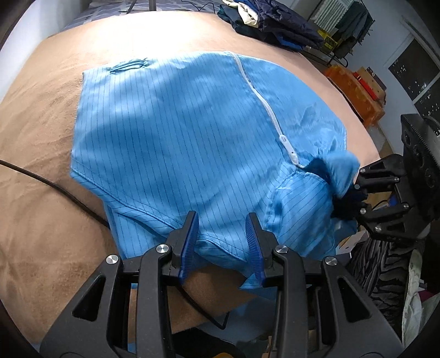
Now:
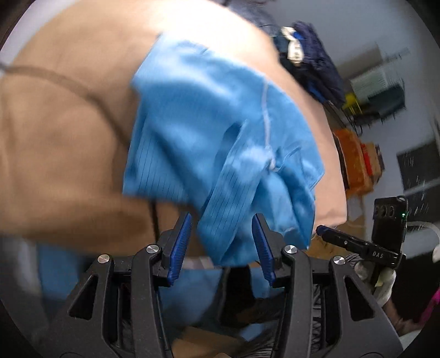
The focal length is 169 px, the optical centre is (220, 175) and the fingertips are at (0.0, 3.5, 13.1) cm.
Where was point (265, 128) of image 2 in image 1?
[267, 110]
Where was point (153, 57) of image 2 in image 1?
[86, 101]
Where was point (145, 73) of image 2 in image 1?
[83, 124]
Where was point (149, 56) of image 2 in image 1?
[82, 103]
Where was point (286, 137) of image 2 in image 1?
[297, 109]
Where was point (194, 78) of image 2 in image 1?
[145, 97]
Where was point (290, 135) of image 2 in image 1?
[298, 104]
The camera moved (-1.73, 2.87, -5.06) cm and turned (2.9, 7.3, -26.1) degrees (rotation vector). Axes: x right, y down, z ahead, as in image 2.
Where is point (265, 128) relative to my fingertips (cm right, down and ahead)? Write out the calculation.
In image 1: (267, 110)
Lens distortion: small
Corrected for the turn = (267, 110) rotated by (-2.9, -7.3, 26.1) degrees = (265, 143)
Shift in y = 143 - 128 = 15 px
Pixels from centre = 143 - 175 = -32 px
Depth = (focal length × move down - pixels from centre × move ahead) / shift = (169 × 2.87 - (-32) × (-5.06)) / 15 = (485.03 - 161.92) / 15 = 323.11 / 15 = 21.5 cm
Right of the camera ≈ 6.0 cm
Down from the camera ≈ -6.3 cm
From the fingertips = (right, down, depth) - fingertips = (6.0, -6.3, 21.5) - (0.0, 3.5, 13.1) = (6.0, -9.8, 8.4) cm
Is that point where the fingertips would close? no
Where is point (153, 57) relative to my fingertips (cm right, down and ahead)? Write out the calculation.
In image 1: (86, 101)
Lens distortion: too large to triangulate
Estimated depth ≈ 14.2 cm
Right of the camera ≈ -7.5 cm
Down from the camera ≈ -12.9 cm
From the fingertips = (right, down, depth) - fingertips = (-7.5, -12.9, 14.2) - (0.0, 3.5, 13.1) = (-7.5, -16.4, 1.1) cm
Is that point where the fingertips would close? no
